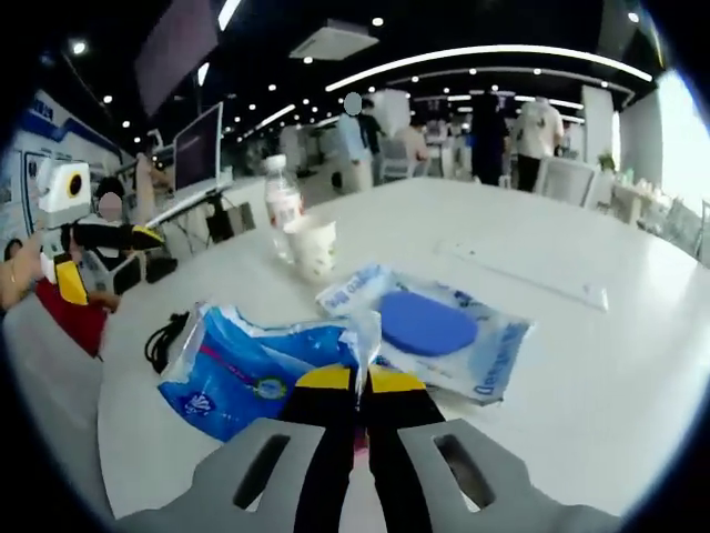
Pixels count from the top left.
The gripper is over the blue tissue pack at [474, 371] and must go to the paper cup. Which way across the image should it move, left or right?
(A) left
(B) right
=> A
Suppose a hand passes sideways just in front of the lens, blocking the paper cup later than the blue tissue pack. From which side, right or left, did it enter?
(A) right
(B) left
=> A
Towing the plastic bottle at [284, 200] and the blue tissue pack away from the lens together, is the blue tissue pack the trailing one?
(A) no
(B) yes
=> B
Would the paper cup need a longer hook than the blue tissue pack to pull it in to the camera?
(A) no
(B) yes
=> B
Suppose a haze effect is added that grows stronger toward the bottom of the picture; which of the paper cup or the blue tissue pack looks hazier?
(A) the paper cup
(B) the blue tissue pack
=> B
